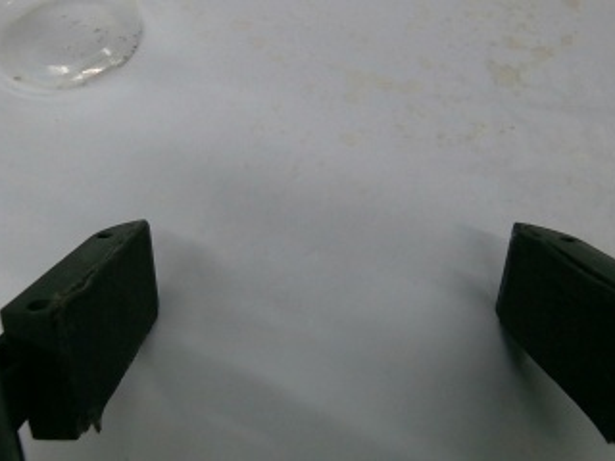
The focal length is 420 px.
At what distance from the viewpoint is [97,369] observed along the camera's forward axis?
0.214 feet

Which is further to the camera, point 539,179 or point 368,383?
point 539,179

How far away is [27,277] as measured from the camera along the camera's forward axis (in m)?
0.10

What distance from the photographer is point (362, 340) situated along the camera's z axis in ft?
0.32

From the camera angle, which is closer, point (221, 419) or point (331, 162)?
point (221, 419)

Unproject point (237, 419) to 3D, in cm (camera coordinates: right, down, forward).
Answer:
(-1.5, 4.0, 8.8)

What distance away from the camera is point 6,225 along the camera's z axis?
10.6cm

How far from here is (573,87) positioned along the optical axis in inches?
5.33

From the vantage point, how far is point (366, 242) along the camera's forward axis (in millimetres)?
108

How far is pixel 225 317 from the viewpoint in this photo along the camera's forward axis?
0.10 meters

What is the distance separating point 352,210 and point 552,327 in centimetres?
5.4

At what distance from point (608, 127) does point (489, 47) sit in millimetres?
45

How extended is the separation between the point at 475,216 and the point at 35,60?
14.5cm

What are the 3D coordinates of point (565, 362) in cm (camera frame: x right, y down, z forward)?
(4.4, 2.2, 7.2)

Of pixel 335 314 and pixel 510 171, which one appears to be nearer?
pixel 335 314

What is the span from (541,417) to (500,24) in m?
0.13

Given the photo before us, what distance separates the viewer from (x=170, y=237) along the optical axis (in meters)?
0.11

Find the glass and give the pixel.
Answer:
[66, 37]
